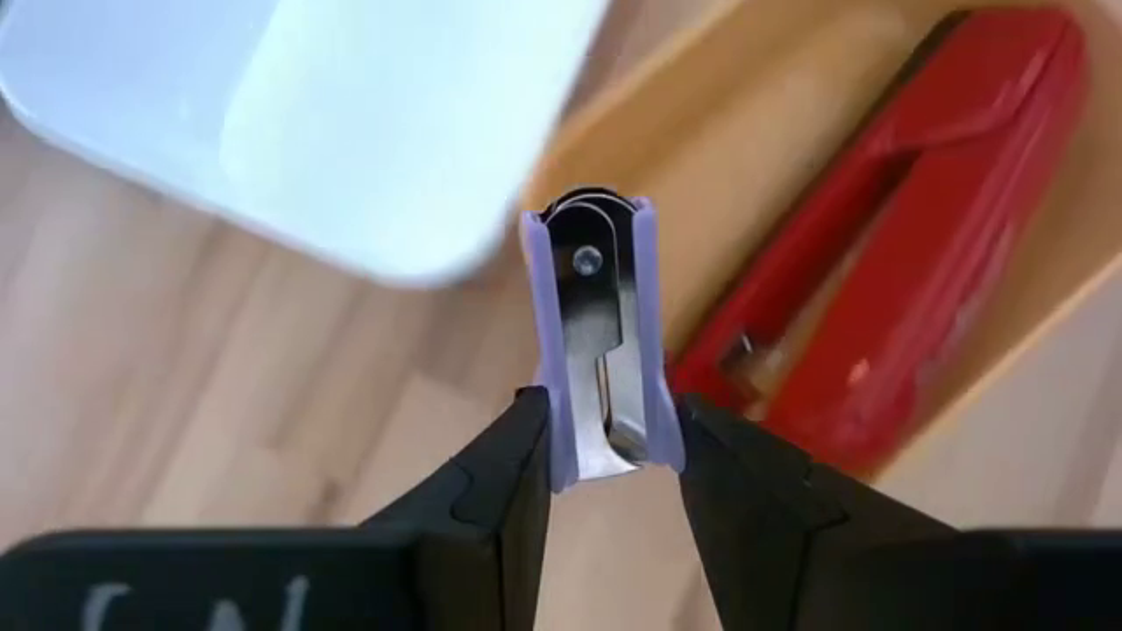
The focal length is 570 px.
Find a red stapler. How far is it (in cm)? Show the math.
Pixel: (924, 193)
Endpoints: (826, 168), (986, 290)
Span in the image = √((986 − 826)² + (290 − 168)²) = 201 px
Actual span ≈ 6.4 cm
Distance = focal length × actual span / span in the image = 570 × 6.4 / 201 = 18.1 cm
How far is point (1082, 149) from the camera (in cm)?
20.5
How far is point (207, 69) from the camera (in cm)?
20.2
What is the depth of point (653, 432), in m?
0.107
